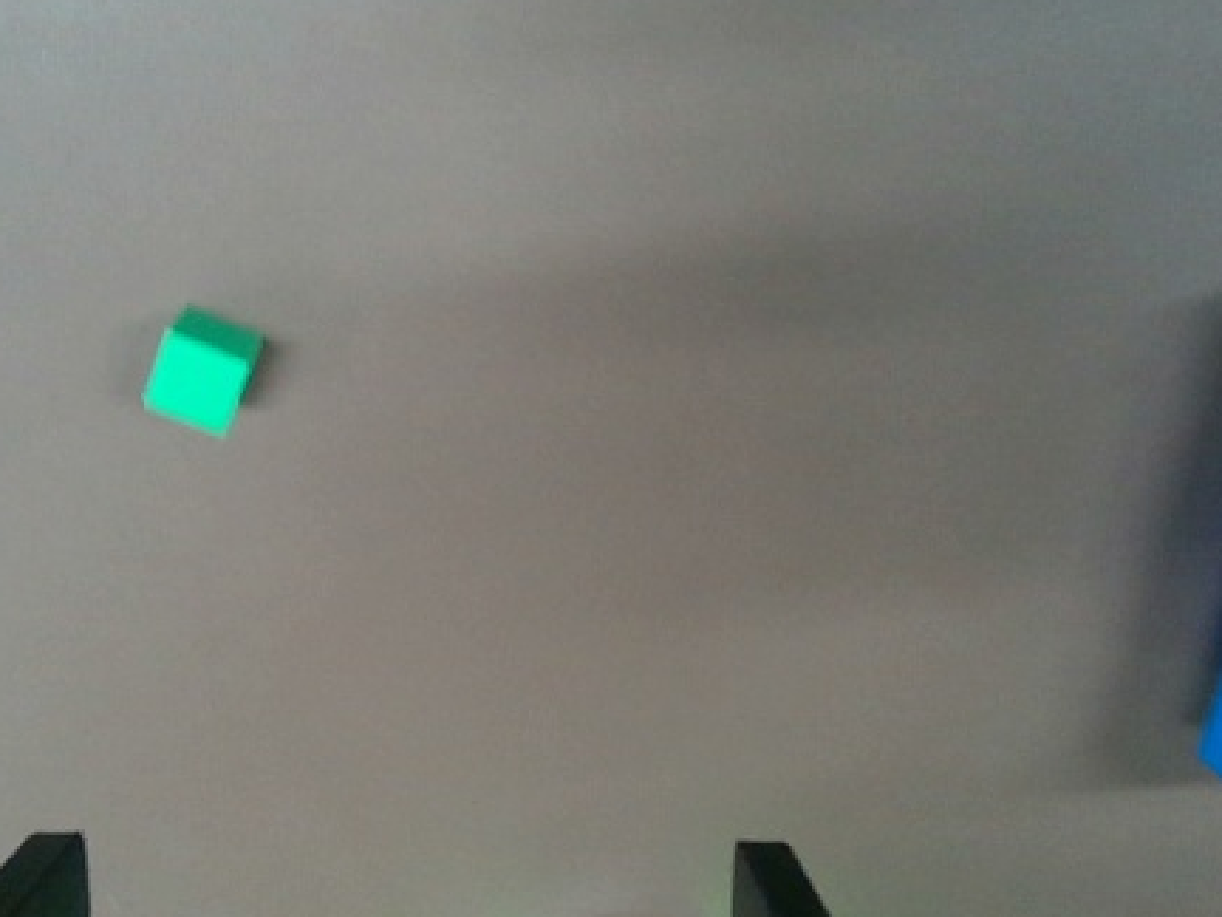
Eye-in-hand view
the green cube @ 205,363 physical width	3.5 cm
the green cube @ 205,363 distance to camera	43.4 cm
